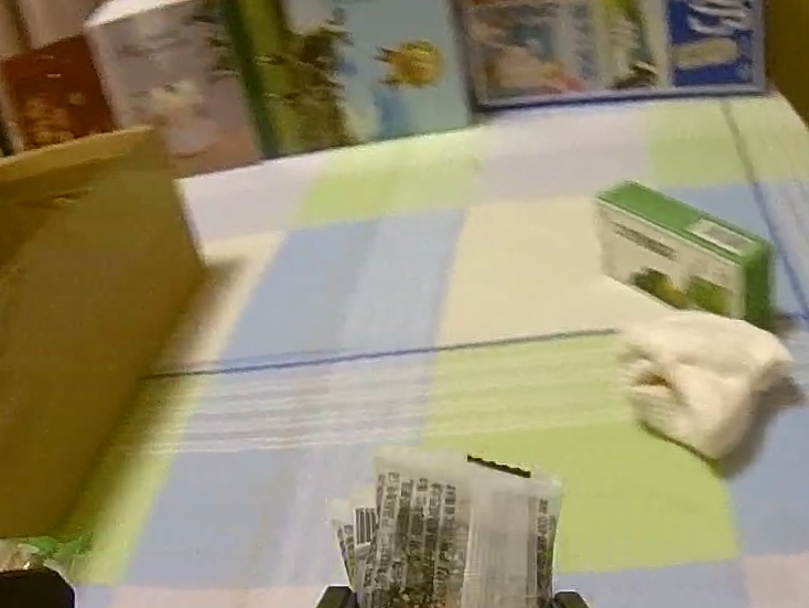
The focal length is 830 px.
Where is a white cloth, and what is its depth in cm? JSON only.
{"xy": [696, 369], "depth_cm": 37.5}
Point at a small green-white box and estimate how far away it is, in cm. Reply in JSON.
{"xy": [665, 248], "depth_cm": 46.0}
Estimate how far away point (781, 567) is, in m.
0.331
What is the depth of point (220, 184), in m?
0.753
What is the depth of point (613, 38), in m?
0.702
